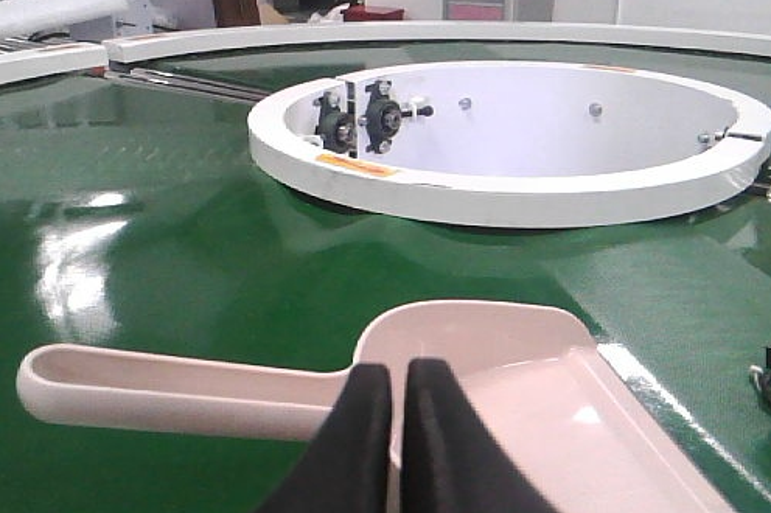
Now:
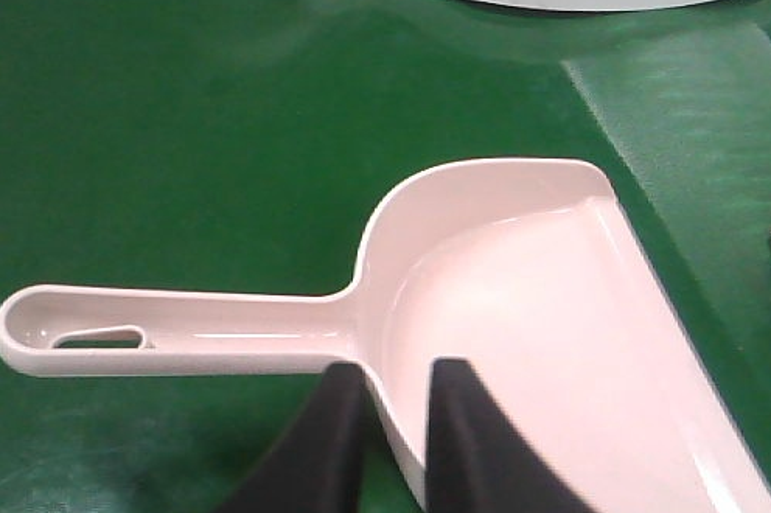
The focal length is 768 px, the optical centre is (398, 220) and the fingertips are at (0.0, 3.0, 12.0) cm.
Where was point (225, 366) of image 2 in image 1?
[227, 419]
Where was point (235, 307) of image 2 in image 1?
[238, 380]
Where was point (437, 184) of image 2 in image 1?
[426, 318]
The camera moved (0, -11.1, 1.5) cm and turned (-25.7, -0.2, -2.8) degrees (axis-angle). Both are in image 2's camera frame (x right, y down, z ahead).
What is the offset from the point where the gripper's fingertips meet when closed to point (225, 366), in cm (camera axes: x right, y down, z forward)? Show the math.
Same point in image 1: (227, 419)
Lens distortion: small
Without the rotation = (227, 419) rotated by (25.7, 0.2, 2.8) degrees = (231, 60)
Shift in y = 60 - 366 = -306 px
Pixels from centre = 60 - 220 = -160 px
Depth = (focal length · move down - pixels from centre · move ahead) / shift = (768 · (-11.1) - (-160) · 1.5) / (-306) = (-8524.8 - (-240)) / (-306) = -8284.8 / (-306) = 27.1 cm
Right of the camera = (x - centre x) · depth / focal length = (225 - 398) · 27.1 / 768 = -6.1 cm
Down from the camera = (y - centre y) · depth / focal length = (366 - 220) · 27.1 / 768 = 5.2 cm
From the fingertips = (right, down, depth) - fingertips = (-6.1, 5.2, 27.1) - (0.0, 3.0, 12.0) = (-6.1, 2.2, 15.1) cm
Between the fingers? no
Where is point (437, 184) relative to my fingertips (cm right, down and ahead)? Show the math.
Same point in image 1: (426, 318)
Lens distortion: small
Without the rotation = (426, 318) rotated by (25.7, 0.2, 2.8) degrees = (434, -34)
Shift in y = -34 - 184 = -218 px
Pixels from centre = -34 - 220 = -254 px
Depth = (focal length · move down - pixels from centre · move ahead) / shift = (768 · (-11.1) - (-254) · 1.5) / (-218) = (-8524.8 - (-381)) / (-218) = -8143.8 / (-218) = 37.4 cm
Right of the camera = (x - centre x) · depth / focal length = (437 - 398) · 37.4 / 768 = 1.9 cm
Down from the camera = (y - centre y) · depth / focal length = (184 - 220) · 37.4 / 768 = -1.8 cm
From the fingertips = (right, down, depth) - fingertips = (1.9, -1.8, 37.4) - (0.0, 3.0, 12.0) = (1.9, -4.8, 25.4) cm
Between the fingers? no
